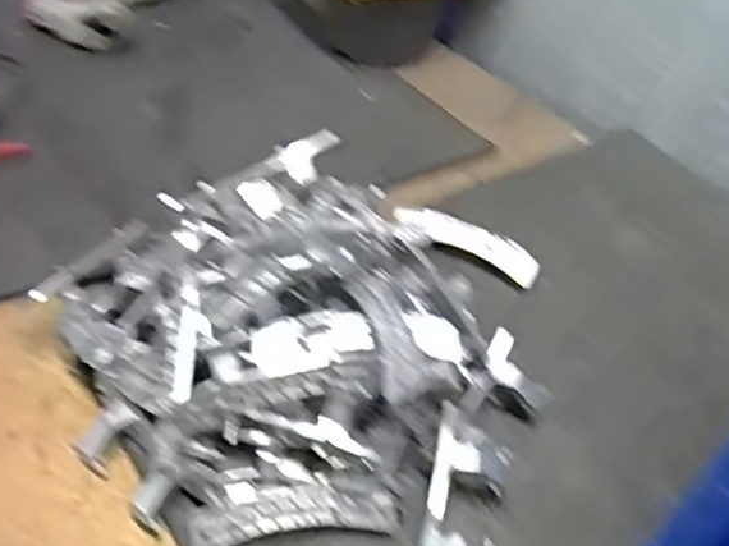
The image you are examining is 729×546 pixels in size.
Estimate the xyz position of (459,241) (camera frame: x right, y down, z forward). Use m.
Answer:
(0.103, -0.034, 0.848)

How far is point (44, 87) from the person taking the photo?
994 mm

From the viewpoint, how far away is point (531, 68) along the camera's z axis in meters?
1.188

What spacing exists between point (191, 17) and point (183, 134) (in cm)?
34.5

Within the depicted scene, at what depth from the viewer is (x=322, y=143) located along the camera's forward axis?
66.1cm

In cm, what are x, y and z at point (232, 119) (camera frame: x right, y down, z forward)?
(-17.9, -20.6, 102.9)

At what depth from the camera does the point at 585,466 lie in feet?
2.128

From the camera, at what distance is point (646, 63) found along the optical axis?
102.6 cm

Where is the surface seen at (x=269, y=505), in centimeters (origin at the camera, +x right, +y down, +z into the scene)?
(-7.0, 17.2, 55.5)

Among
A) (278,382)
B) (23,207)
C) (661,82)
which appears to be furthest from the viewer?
(661,82)

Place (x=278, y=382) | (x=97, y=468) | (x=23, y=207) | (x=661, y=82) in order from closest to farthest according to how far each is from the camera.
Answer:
1. (x=278, y=382)
2. (x=97, y=468)
3. (x=23, y=207)
4. (x=661, y=82)

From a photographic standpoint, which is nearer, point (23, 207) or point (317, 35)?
point (23, 207)

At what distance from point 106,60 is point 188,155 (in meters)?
0.209

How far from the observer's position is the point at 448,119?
1024mm

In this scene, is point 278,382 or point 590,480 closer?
point 278,382

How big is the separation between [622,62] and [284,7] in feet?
1.759

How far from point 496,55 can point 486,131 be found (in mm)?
228

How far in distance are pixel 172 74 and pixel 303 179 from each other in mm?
512

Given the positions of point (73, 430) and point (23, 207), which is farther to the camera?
point (23, 207)

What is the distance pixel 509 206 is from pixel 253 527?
1.725 ft

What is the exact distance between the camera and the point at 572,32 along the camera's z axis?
1.107 metres

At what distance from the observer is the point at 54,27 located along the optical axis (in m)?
1.064

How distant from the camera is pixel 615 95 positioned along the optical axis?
1.072m
